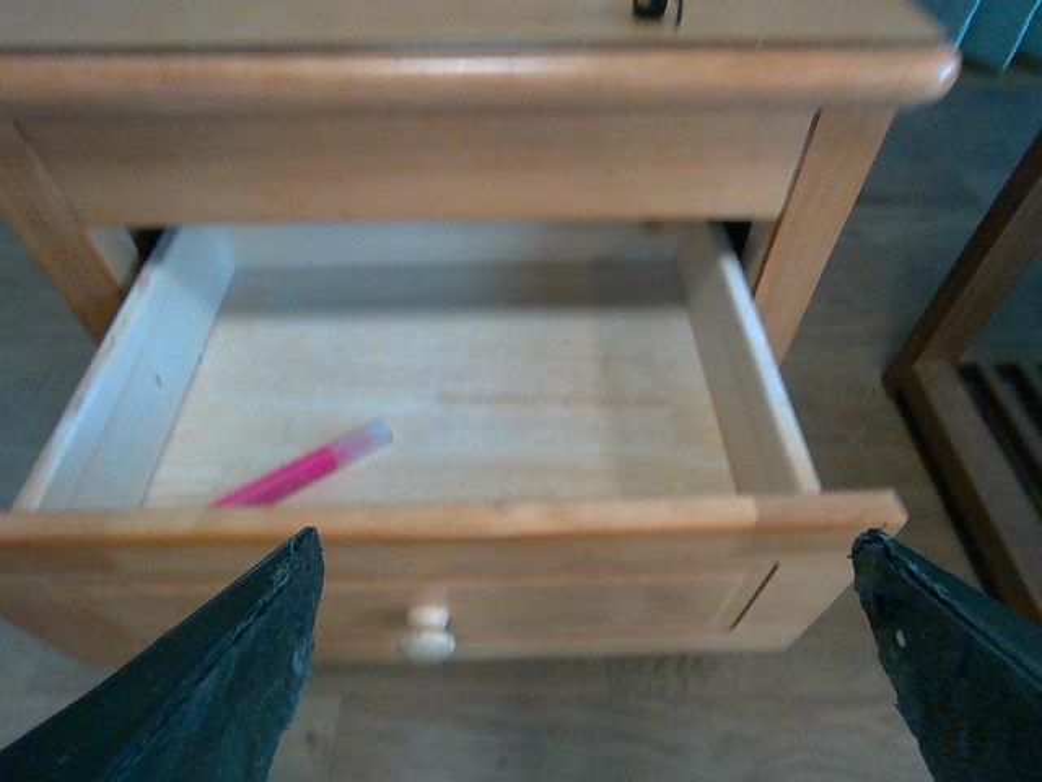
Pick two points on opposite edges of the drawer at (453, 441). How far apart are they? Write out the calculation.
True span ≈ 34.8 cm
Edge pixels: (47, 446), (801, 437)
Apparent span = √((801 - 47)² + (446 - 437)²) = 754 px
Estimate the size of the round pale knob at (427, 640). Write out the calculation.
True span ≈ 2.4 cm
Edge pixels: (427, 605), (427, 663)
Apparent span = 663 - 605 = 58 px
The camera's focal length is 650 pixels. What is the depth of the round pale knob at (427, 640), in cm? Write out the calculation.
Depth = focal length · true span / apparent span = 650 · 2.4 / 58 = 26.9 cm
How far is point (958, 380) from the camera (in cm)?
76.1
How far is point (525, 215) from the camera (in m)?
0.354
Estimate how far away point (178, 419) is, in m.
0.392
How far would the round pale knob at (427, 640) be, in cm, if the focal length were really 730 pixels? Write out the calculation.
Depth = focal length · true span / apparent span = 730 · 2.4 / 58 = 30.2 cm
